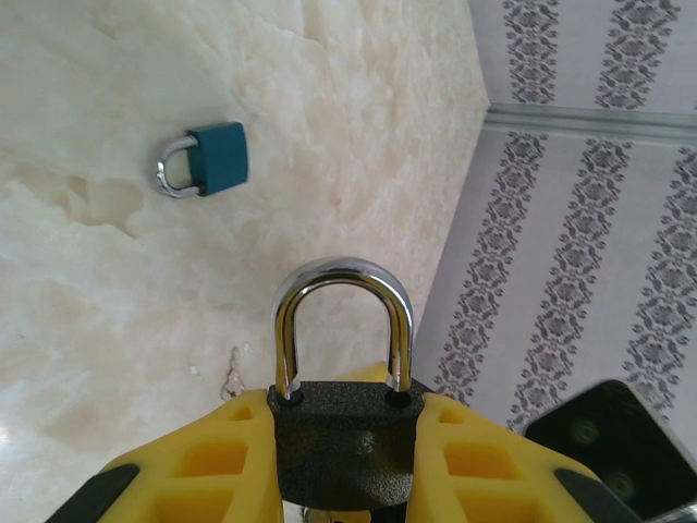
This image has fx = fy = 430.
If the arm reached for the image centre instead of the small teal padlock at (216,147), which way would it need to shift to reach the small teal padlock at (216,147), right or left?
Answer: left
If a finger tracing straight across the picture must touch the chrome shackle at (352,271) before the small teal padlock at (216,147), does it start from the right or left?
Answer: right
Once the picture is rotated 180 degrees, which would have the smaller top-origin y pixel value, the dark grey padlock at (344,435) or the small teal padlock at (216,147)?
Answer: the dark grey padlock
